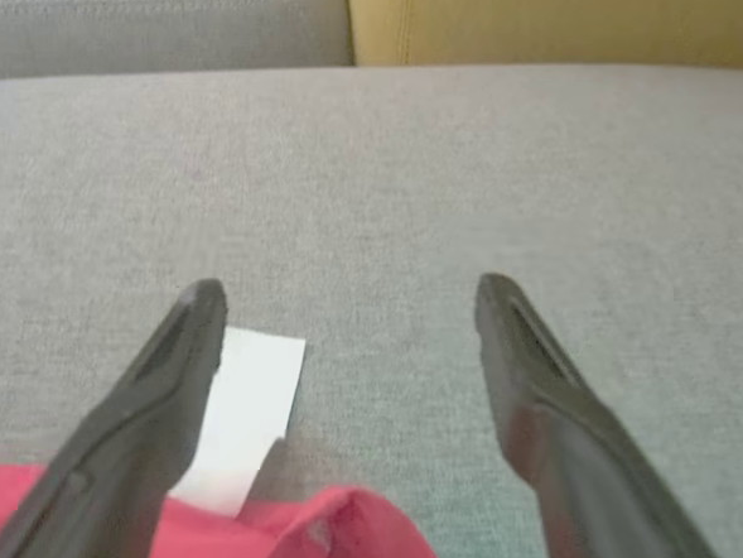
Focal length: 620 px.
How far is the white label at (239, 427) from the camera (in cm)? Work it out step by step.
Real span ≈ 5.5 cm
Edge pixels: (211, 511), (271, 334)
Span in the image = √((271 - 211)² + (511 - 334)²) = 187 px
Distance = focal length × real span / span in the image = 620 × 5.5 / 187 = 18.2 cm
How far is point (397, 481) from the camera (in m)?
0.17
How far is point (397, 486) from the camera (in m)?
0.17
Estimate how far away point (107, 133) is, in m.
0.27
